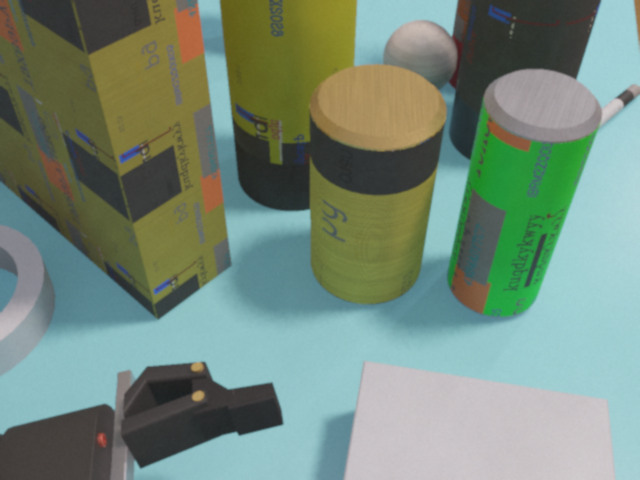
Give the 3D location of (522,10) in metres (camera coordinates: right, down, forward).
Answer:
(0.115, -0.131, 0.408)

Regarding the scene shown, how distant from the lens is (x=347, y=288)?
0.401m

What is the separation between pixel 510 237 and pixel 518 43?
0.443 feet

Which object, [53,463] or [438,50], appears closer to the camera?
[53,463]

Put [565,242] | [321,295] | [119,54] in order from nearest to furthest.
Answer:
[119,54]
[321,295]
[565,242]

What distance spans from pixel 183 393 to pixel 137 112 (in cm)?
12.2

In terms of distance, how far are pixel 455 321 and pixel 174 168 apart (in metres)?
0.177

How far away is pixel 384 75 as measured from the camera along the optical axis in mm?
357

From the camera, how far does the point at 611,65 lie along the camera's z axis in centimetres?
58.1

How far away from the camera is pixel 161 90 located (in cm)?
31.6

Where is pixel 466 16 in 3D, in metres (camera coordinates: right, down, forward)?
(0.105, -0.160, 0.513)

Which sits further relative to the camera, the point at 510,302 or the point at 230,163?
the point at 230,163

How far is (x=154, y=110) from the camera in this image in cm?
31.9

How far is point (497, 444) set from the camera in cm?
30.5

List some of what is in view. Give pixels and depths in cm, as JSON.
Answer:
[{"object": "can", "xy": [520, 188], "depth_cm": 33.2}]

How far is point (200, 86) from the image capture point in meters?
0.333

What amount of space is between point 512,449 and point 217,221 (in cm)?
19.4

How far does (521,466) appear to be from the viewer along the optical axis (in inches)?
11.75
